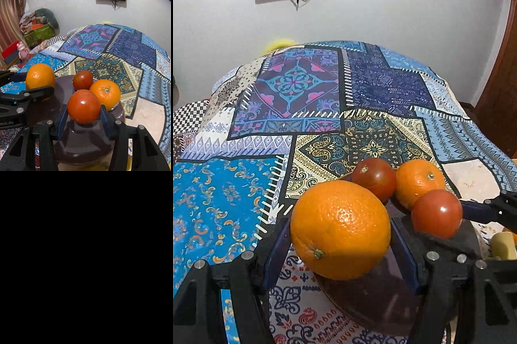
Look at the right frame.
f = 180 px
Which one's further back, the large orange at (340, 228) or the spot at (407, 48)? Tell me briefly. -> The spot at (407, 48) sits farther back.
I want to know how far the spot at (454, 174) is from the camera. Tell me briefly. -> That's 24.6 cm.
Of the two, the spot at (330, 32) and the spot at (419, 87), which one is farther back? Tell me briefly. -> The spot at (330, 32) is further.
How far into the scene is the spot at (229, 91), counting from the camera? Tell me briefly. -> Roughly 35.4 cm.
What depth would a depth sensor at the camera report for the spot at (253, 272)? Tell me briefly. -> It's roughly 6.1 cm from the lens.
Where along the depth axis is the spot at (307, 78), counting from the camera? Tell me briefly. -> The depth is 32.3 cm.
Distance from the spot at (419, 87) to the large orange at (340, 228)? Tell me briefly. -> Just about 40.4 cm.
